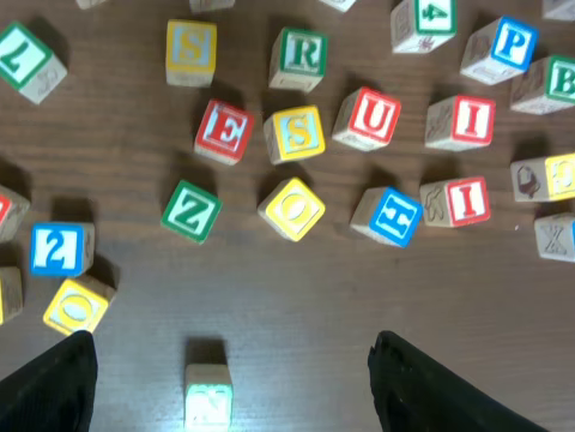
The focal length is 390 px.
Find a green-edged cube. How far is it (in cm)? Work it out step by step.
Location: (194, 205)
Opposite edges: (181, 234), (202, 190)
Span in pixels = √((202 - 181)² + (234 - 190)²) = 49 px
Actual span ≈ 3.0 cm
Distance = focal length · actual span / span in pixels = 390 · 3.0 / 49 = 23.9 cm
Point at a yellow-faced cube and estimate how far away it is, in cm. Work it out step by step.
Location: (77, 310)
Opposite edges: (64, 332), (93, 279)
Span in pixels = √((93 - 64)² + (332 - 279)²) = 60 px
Actual span ≈ 3.5 cm
Distance = focal length · actual span / span in pixels = 390 · 3.5 / 60 = 22.8 cm
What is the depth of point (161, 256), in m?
0.267
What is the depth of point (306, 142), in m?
0.247
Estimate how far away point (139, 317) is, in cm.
26.6
